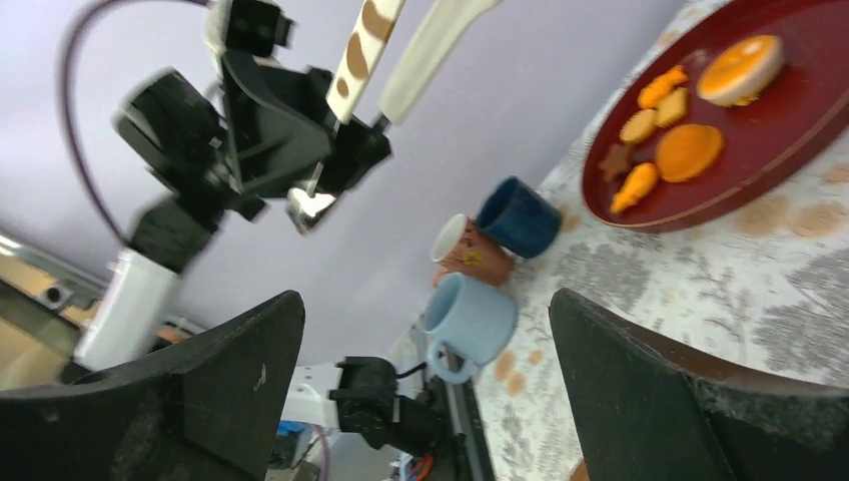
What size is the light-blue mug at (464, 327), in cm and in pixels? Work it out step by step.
True size ≈ 12.9 cm
Edges: (438, 376), (488, 285)
Size in pixels = √((488 − 438)² + (376 − 285)²) = 104 px
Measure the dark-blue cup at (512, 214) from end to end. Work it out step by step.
True size ≈ 11.0 cm
Edges: (489, 197), (552, 242)
Size in pixels = √((552 − 489)² + (242 − 197)²) = 77 px
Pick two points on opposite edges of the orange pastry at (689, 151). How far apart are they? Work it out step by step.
True size ≈ 5.3 cm
Edges: (676, 126), (700, 173)
Size in pixels = √((700 − 676)² + (173 − 126)²) = 53 px
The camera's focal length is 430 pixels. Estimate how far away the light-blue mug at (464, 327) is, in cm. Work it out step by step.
Distance = focal length × true size ÷ size in pixels = 430 × 12.9 ÷ 104 = 53.3 cm
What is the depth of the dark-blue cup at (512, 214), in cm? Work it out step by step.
Distance = focal length × true size ÷ size in pixels = 430 × 11.0 ÷ 77 = 61.4 cm
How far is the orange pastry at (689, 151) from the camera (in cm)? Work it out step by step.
Distance = focal length × true size ÷ size in pixels = 430 × 5.3 ÷ 53 = 43.0 cm
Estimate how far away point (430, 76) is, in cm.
24.8
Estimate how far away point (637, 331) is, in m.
0.102
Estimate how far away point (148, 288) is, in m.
0.412
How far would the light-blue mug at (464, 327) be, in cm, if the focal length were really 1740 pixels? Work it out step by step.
Distance = focal length × true size ÷ size in pixels = 1740 × 12.9 ÷ 104 = 215.8 cm
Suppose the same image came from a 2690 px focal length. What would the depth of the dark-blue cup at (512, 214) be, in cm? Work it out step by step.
Distance = focal length × true size ÷ size in pixels = 2690 × 11.0 ÷ 77 = 384.3 cm
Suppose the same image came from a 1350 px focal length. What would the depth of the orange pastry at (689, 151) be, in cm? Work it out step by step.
Distance = focal length × true size ÷ size in pixels = 1350 × 5.3 ÷ 53 = 135.0 cm
